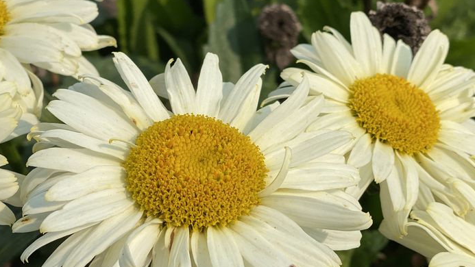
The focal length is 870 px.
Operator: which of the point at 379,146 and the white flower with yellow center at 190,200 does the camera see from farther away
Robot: The point at 379,146 is deeper.
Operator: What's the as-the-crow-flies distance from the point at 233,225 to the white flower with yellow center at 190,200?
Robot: Somewhere around 1.1 cm.
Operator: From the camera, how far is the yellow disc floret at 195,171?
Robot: It's roughly 18.8 cm from the lens.
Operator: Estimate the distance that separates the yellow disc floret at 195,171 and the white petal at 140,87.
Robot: Looks like 2.6 cm.
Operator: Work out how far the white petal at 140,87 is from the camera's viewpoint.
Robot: Roughly 20.0 cm from the viewpoint.
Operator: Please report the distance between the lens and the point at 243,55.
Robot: Roughly 29.7 cm.
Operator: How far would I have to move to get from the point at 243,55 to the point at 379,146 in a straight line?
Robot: It comes to 9.7 cm.
